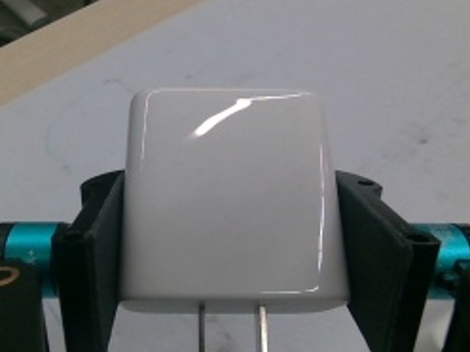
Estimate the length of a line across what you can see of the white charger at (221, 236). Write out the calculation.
Actual span ≈ 4.9 cm
Endpoints: (123, 233), (341, 240)
Span in the image = √((341 − 123)² + (240 − 233)²) = 218 px
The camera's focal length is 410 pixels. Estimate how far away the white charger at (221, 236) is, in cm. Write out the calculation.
Depth = focal length × actual span / span in the image = 410 × 4.9 / 218 = 9.2 cm
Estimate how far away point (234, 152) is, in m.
0.098
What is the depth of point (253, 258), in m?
0.090
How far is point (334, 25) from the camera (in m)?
0.323
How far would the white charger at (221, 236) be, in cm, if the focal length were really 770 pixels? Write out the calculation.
Depth = focal length × actual span / span in the image = 770 × 4.9 / 218 = 17.3 cm
